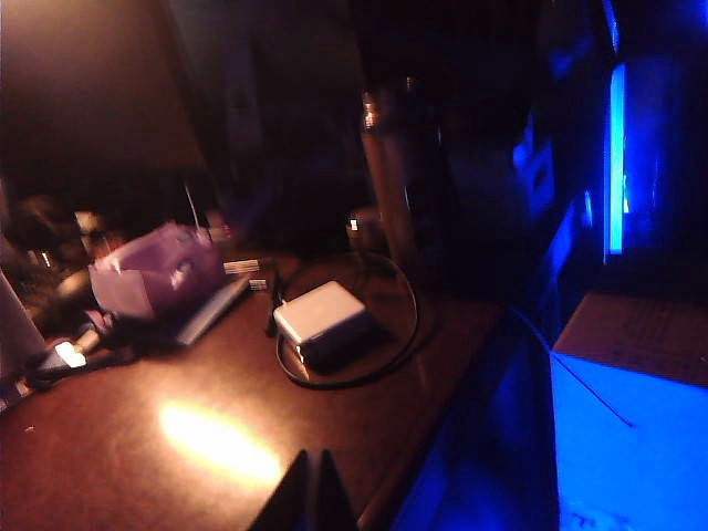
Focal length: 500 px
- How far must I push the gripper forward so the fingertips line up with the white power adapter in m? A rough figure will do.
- 0.34 m
